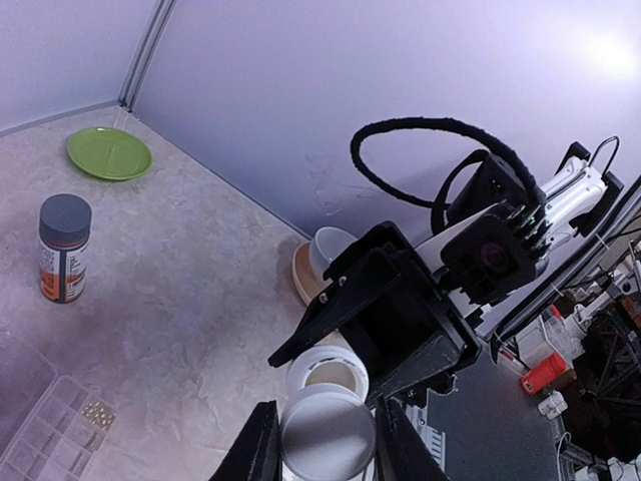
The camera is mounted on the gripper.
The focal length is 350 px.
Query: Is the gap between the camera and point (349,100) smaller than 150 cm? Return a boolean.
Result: True
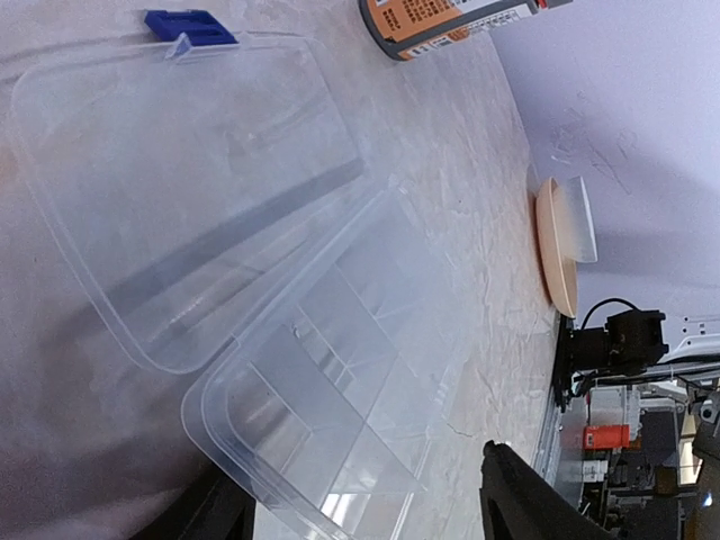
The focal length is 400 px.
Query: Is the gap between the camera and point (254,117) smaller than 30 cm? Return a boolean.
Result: True
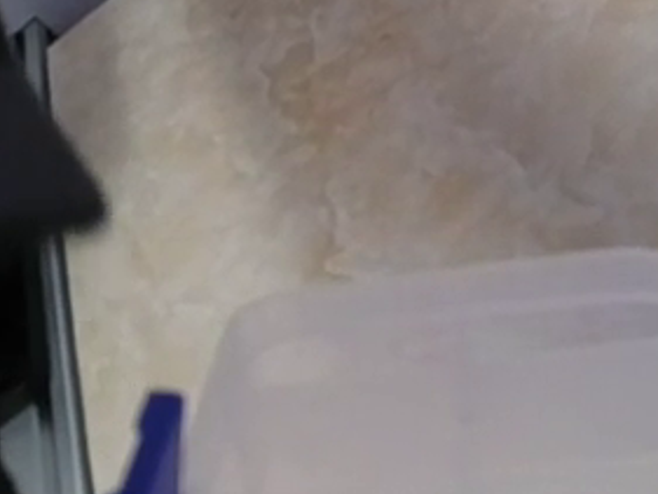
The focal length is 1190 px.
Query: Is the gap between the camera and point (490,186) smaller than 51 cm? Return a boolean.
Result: True
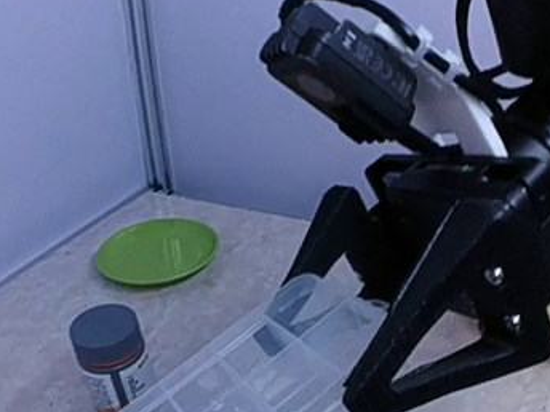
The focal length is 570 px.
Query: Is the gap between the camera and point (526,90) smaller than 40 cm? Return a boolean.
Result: True
